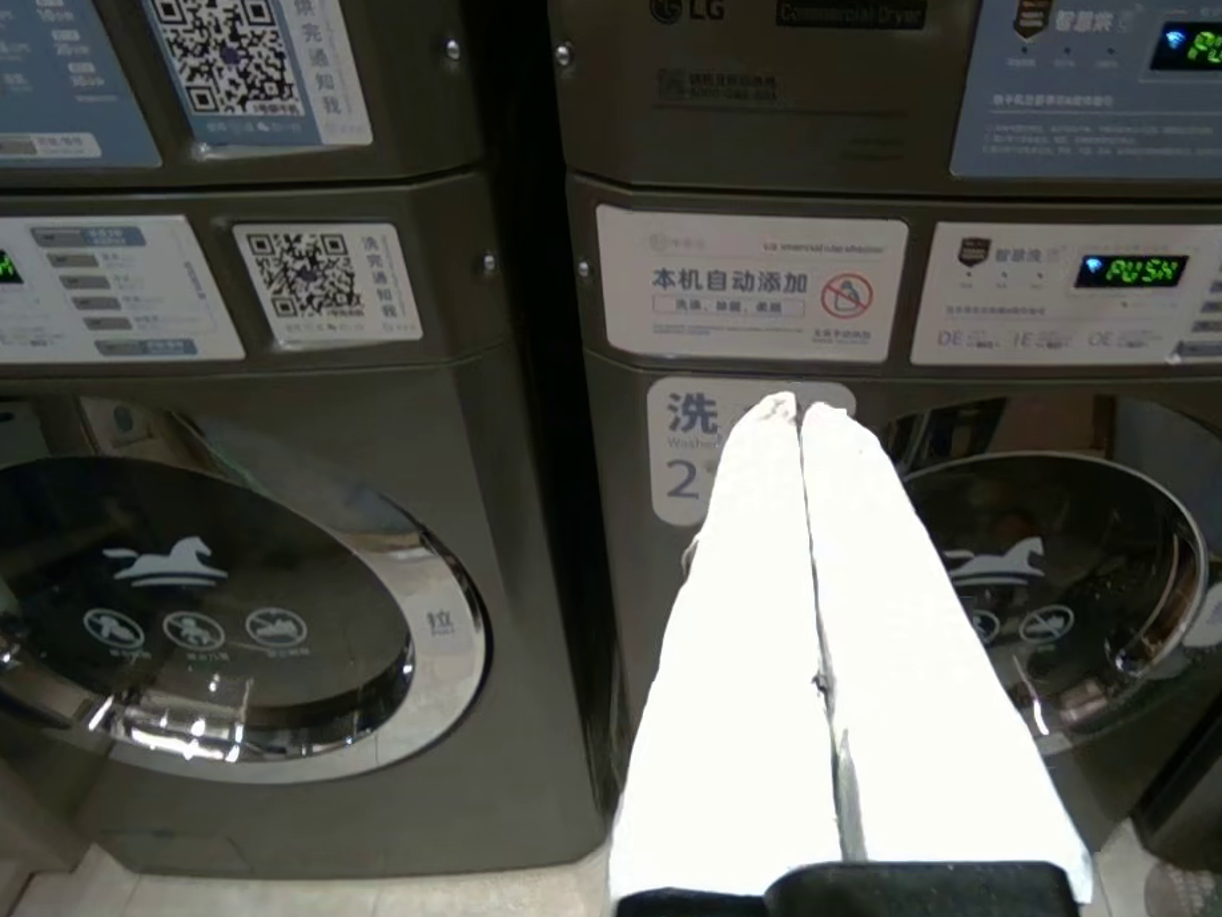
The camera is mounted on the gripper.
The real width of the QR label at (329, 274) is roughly 9.9cm.
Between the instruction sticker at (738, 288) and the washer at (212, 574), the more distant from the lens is the washer.
